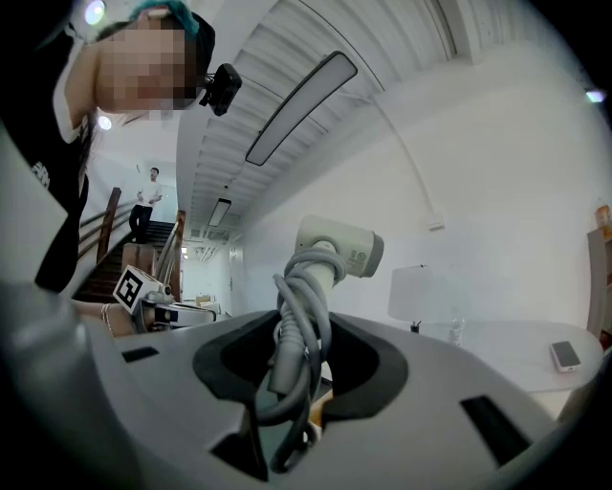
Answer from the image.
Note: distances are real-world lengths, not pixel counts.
**Question:** How far would I have to move to get from the point at [404, 126] to the point at [349, 145] in a straight line? Round it. Don't use digits.
**Answer:** fifty-one centimetres

**Question:** How far would I have to move to get from the point at [270, 210] to the point at [348, 291] in a straight line? Round it. Don't use digits.
**Answer:** one hundred seventy-one centimetres

**Question:** How far would I have to move to get from the point at [223, 222] to the point at [341, 307] in a straight line? Round it. Don't use digits.
**Answer:** three hundred fifty-one centimetres

**Question:** Is it the case that the point at [349, 145] lies farther from the camera than the point at [404, 126]? (yes/no)
**Answer:** yes

**Question:** I need to know if the point at [348, 291] is closer than 200 centimetres to the camera. (yes/no)
**Answer:** yes

**Question:** Let me know how far beyond the point at [270, 210] the point at [223, 222] sits along the viewing direction. Round it. Don't use digits.
**Answer:** one hundred twenty centimetres

**Question:** Under 200 centimetres from the camera, the point at [341, 307]? (yes/no)
**Answer:** yes

